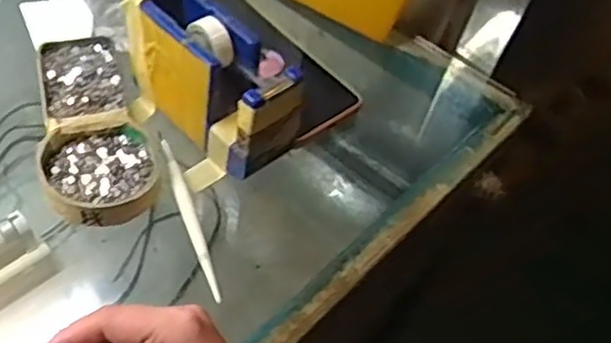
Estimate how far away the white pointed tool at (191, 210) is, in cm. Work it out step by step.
Opposite edges: (164, 138), (219, 304)
Physical size across the view ~ 11.6 cm
Size in the image = sqrt((219 - 164)**2 + (304 - 138)**2) = 175 px
Focal length ~ 670 px
Distance from the camera = focal length * physical size / size in the image = 670 * 11.6 / 175 = 44.4 cm
